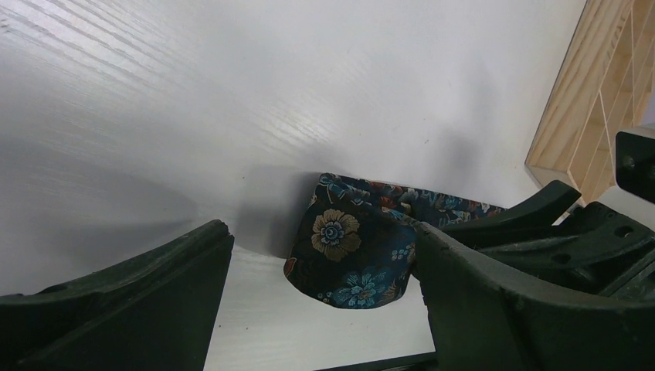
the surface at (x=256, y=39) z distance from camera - 152 millimetres
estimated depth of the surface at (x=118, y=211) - 132 millimetres
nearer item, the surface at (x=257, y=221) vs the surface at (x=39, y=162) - the surface at (x=39, y=162)
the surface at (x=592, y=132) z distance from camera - 490 millimetres
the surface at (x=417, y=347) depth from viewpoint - 357 millimetres
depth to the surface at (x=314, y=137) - 190 millimetres
